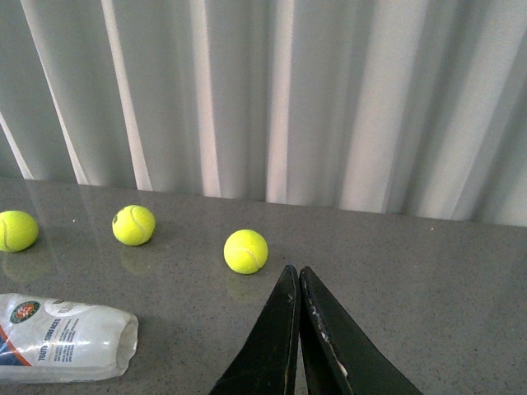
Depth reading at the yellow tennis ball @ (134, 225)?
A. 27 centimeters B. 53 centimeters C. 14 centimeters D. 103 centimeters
B.
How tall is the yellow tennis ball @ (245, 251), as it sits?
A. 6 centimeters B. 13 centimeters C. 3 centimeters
A.
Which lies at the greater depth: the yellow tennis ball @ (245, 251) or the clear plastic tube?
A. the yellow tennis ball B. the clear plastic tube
A.
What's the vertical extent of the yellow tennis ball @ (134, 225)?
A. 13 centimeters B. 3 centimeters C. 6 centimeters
C.
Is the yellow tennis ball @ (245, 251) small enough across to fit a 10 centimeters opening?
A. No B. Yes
B.
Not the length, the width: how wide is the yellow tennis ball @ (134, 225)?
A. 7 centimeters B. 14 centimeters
A.
